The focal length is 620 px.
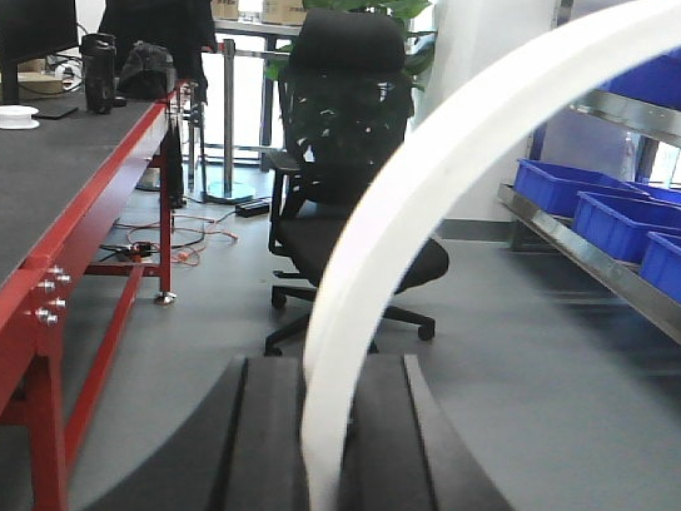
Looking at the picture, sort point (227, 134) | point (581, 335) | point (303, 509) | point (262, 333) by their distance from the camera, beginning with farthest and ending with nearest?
point (227, 134) > point (581, 335) > point (262, 333) > point (303, 509)

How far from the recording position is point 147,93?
6.545ft

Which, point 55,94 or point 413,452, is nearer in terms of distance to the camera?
point 413,452

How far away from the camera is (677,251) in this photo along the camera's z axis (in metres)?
2.008

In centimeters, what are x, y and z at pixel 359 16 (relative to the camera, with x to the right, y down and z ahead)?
(6.8, -83.9, 214.8)

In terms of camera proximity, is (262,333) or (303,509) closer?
(303,509)

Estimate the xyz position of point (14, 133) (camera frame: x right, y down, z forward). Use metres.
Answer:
(-0.792, -0.296, 1.467)

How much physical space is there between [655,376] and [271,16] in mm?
2414

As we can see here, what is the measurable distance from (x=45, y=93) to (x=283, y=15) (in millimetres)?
1687

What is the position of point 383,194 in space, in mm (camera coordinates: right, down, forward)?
(6, -9, 91)

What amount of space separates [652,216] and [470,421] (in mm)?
1275

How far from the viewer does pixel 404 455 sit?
82 mm

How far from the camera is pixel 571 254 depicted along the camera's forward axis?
8.183ft

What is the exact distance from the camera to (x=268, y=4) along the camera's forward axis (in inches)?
124.95

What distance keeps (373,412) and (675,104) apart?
265.4 cm

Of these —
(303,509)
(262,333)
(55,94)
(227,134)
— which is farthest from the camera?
(227,134)

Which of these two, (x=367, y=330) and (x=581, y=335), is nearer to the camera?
(x=367, y=330)

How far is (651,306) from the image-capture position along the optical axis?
6.813ft

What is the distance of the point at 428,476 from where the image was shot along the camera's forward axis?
3.08 inches

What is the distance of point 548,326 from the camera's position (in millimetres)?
2479

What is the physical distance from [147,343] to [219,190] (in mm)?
1543

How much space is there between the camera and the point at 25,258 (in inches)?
33.57

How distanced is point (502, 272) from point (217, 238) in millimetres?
1337
